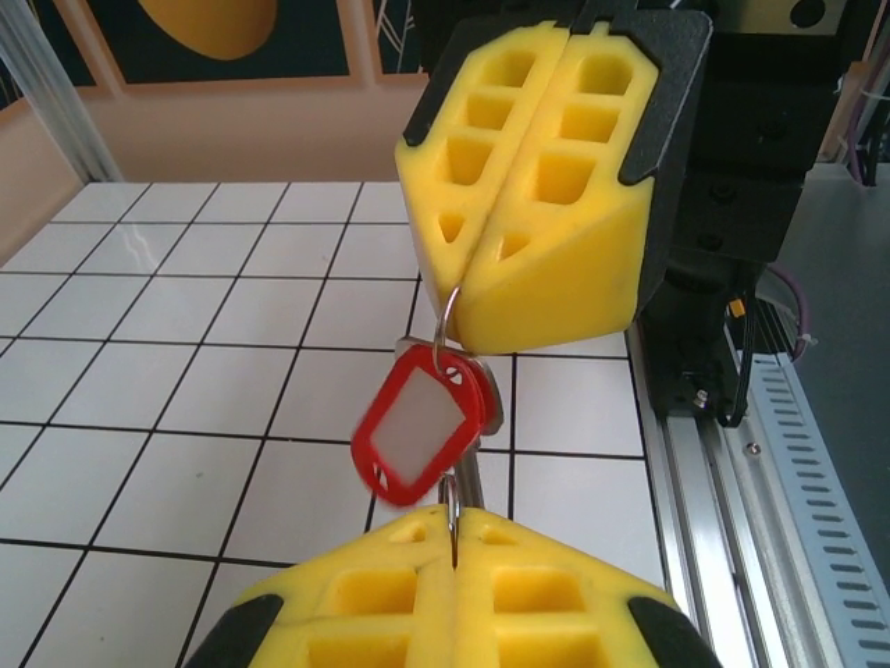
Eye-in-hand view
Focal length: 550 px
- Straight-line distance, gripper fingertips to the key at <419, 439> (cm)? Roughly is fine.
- 2 centimeters
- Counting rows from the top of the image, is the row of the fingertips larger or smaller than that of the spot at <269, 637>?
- smaller
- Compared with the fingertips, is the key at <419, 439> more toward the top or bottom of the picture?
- top
